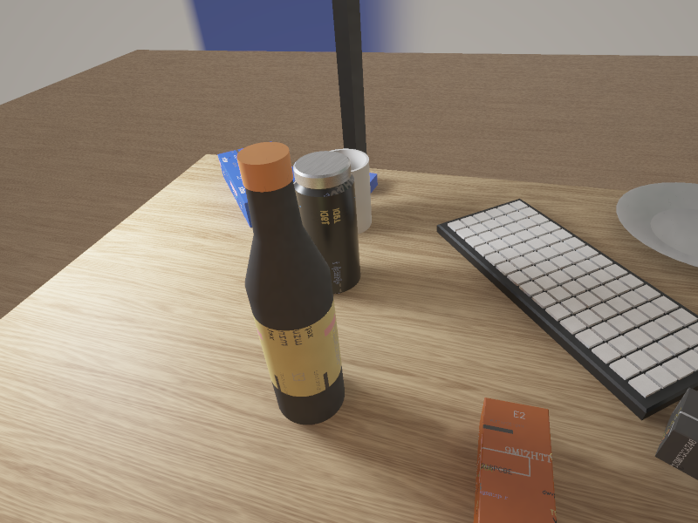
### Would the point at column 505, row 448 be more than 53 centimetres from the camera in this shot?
No

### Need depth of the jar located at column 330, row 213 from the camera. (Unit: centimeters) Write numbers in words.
Forty-three centimetres

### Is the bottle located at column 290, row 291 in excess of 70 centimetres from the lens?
No

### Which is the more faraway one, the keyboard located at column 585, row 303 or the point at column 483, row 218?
The point at column 483, row 218

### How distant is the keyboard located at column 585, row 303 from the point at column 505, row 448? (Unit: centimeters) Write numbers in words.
Twenty centimetres

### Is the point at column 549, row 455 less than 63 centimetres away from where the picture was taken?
Yes

